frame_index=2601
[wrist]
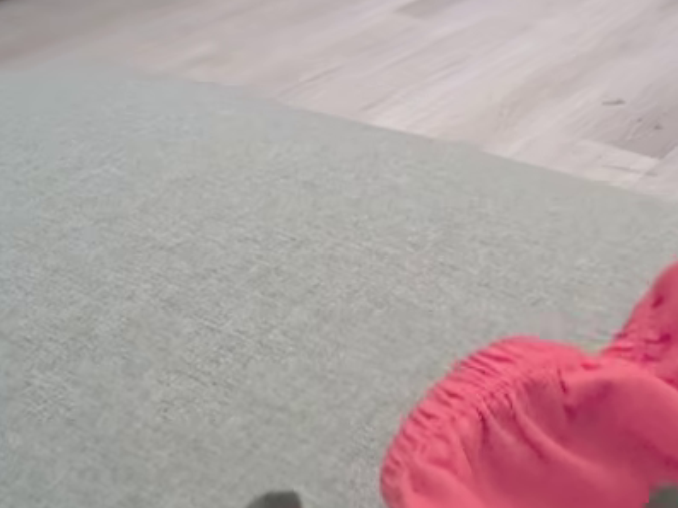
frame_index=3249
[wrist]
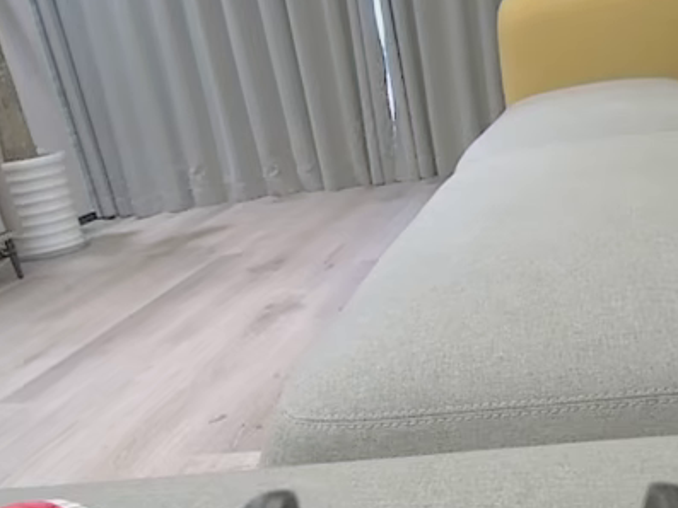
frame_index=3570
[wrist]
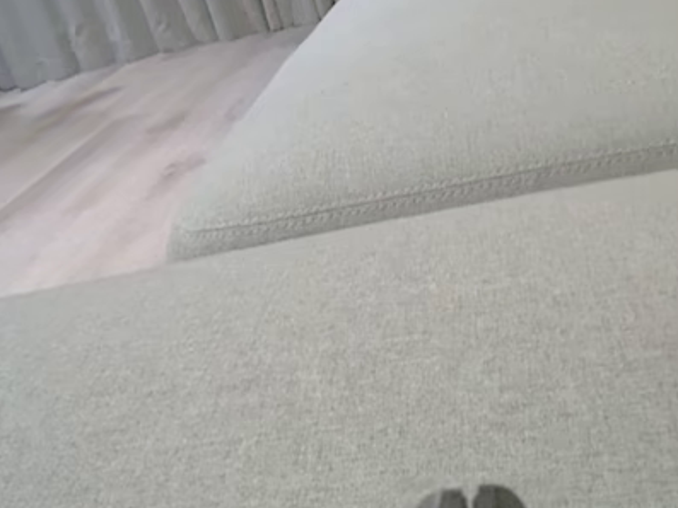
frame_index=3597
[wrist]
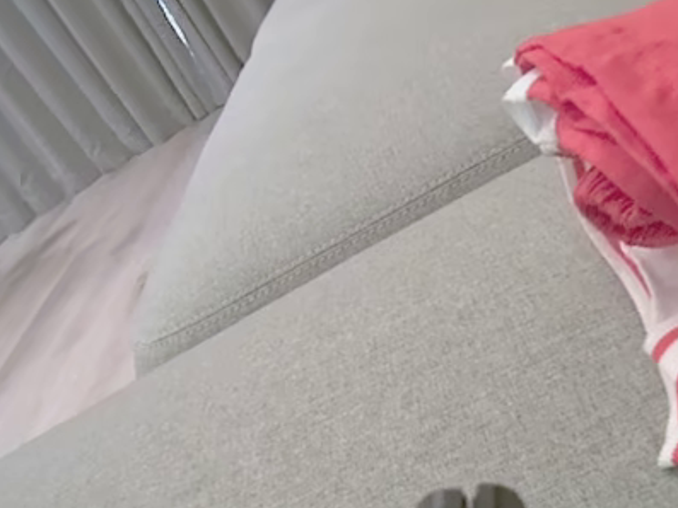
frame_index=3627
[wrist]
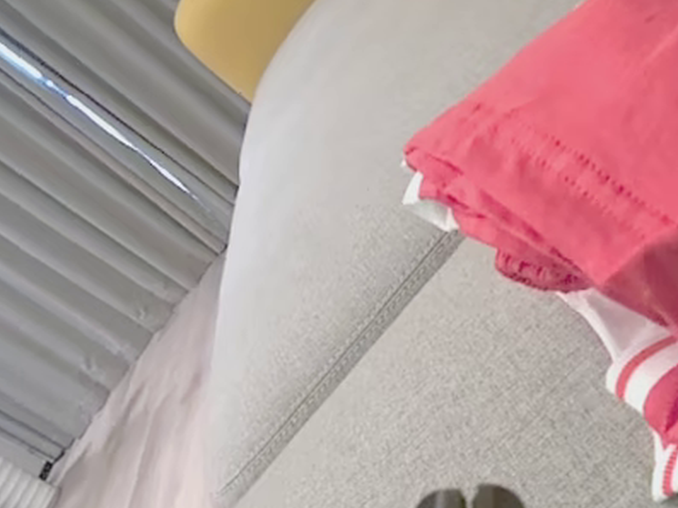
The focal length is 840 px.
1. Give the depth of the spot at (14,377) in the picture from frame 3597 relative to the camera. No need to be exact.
207 centimeters
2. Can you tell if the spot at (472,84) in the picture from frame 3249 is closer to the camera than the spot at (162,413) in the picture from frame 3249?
No
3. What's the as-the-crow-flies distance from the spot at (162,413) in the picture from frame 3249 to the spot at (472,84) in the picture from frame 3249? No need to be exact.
245 centimeters
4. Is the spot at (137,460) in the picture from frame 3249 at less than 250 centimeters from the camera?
Yes
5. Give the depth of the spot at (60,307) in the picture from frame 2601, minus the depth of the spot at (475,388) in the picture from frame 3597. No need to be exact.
4 centimeters
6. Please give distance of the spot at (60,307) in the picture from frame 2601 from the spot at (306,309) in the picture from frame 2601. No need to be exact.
8 centimeters
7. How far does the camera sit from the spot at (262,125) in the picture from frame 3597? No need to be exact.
88 centimeters
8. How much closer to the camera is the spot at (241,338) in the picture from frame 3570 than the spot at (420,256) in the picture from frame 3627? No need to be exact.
27 centimeters
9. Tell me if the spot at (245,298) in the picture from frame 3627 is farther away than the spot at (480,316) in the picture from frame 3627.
Yes
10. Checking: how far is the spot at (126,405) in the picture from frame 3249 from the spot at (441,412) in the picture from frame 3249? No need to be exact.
124 centimeters
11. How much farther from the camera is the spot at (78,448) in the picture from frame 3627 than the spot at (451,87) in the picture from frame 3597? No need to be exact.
313 centimeters
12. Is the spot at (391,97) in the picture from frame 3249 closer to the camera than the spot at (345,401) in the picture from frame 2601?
No
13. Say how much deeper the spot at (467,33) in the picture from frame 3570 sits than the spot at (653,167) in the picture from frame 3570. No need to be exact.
26 centimeters
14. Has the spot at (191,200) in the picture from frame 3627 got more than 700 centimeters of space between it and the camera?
No
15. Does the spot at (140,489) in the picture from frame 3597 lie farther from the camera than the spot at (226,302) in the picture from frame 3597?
No
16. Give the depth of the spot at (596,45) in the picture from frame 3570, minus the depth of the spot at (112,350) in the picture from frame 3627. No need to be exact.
-333 centimeters
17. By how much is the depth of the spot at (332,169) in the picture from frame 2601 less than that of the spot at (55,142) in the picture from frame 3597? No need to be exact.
354 centimeters
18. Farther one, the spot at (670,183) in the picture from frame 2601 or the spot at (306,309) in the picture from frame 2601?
The spot at (670,183) in the picture from frame 2601
